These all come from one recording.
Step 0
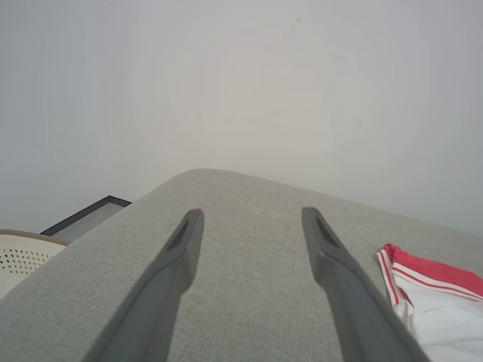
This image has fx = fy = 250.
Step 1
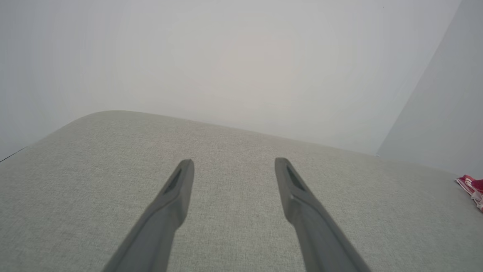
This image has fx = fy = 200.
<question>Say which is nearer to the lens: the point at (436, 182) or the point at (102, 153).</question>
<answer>Should be the point at (102, 153).</answer>
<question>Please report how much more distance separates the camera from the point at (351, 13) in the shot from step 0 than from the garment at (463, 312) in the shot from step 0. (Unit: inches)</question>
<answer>By about 12.7 inches.</answer>
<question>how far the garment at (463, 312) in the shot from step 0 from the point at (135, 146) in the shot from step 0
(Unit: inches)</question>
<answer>Roughly 36.9 inches in a straight line.</answer>
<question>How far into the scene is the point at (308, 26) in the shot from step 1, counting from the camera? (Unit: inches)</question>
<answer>Roughly 23.3 inches.</answer>
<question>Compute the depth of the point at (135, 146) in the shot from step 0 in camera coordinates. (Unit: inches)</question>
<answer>Maybe 35.2 inches.</answer>
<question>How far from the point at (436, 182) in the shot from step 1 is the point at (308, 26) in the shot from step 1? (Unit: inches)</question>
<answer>20.1 inches or so.</answer>
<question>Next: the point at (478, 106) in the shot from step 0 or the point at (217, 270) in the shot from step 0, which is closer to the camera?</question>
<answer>The nearer one is the point at (217, 270) in the shot from step 0.</answer>
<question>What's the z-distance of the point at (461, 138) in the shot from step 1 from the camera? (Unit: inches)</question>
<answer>I'd estimate 30.2 inches.</answer>
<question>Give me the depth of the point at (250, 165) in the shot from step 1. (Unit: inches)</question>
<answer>13.6 inches, roughly.</answer>
